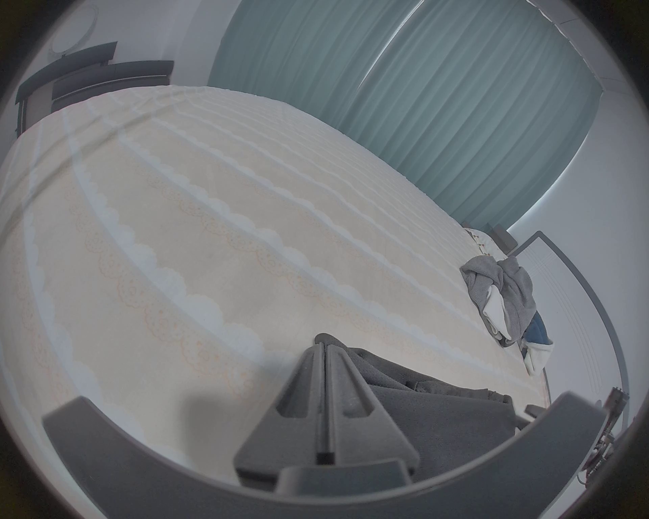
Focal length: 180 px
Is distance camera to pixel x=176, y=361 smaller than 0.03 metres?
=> no
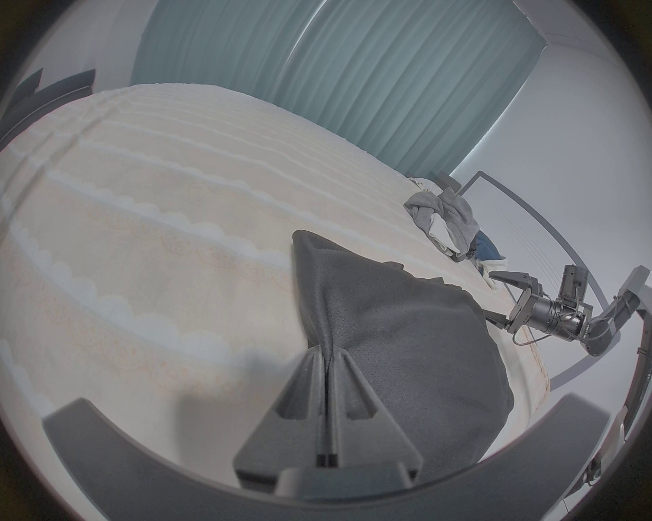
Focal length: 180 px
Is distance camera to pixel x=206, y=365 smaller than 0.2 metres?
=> yes
